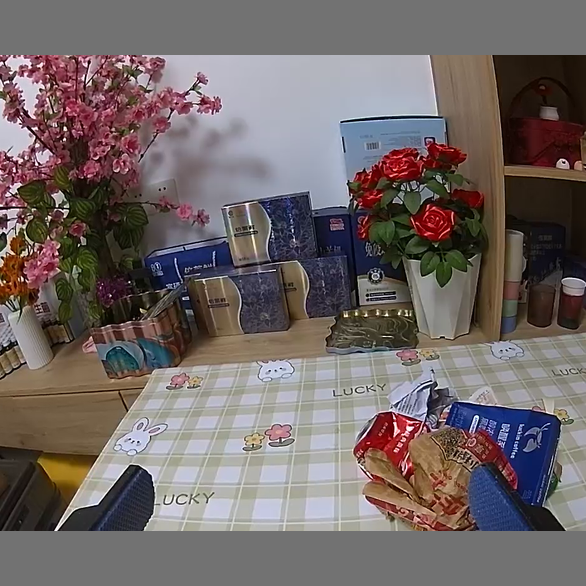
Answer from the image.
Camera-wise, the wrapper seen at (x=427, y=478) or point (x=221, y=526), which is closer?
It's the wrapper seen at (x=427, y=478).
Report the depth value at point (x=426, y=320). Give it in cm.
81.5 cm.
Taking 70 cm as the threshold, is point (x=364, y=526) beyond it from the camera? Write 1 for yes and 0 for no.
0
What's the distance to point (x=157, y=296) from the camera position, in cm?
Estimated at 101.3 cm.
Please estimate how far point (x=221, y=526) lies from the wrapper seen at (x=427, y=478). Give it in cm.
Somewhere around 25.5 cm.
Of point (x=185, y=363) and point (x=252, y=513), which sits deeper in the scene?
Farther: point (x=185, y=363)
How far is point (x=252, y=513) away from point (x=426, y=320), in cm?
About 56.8 cm apart.
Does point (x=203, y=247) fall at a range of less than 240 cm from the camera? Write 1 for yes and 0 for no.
1
